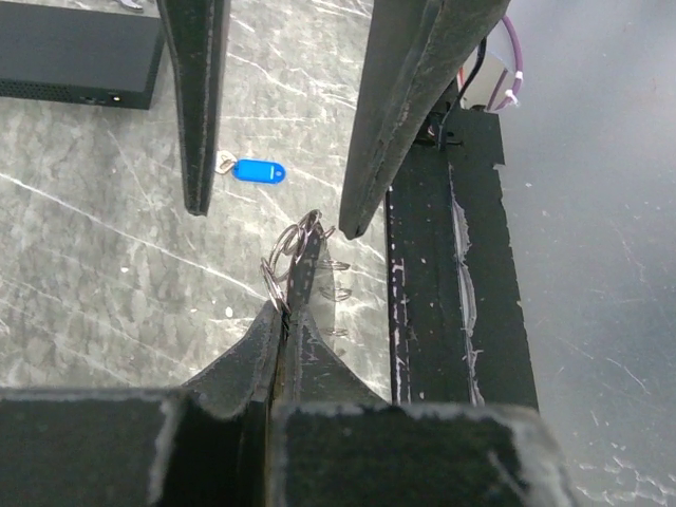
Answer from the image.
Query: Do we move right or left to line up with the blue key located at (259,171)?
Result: left
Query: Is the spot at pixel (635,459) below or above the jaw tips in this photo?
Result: below
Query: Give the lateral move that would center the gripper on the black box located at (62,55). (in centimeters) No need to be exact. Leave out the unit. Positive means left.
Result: 23
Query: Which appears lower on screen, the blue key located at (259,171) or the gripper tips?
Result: the gripper tips
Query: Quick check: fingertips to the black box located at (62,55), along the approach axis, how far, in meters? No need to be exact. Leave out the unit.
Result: 0.34
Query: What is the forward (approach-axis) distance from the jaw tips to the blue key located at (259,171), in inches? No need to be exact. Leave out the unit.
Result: 10
